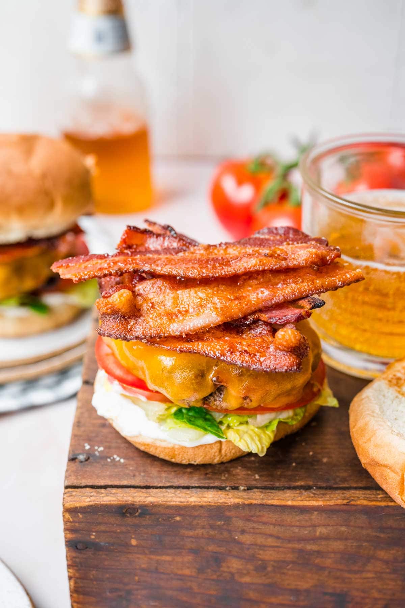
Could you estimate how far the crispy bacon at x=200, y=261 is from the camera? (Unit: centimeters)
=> About 45.2 cm from the camera.
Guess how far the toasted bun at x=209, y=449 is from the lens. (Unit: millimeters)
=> Roughly 463 mm from the viewpoint.
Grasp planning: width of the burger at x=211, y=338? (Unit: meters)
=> Looks like 0.110 m.
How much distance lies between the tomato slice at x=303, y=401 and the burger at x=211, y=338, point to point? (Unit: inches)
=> About 2.6 in.
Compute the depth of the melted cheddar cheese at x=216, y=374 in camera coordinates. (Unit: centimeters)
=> Somewhere near 44.2 cm.
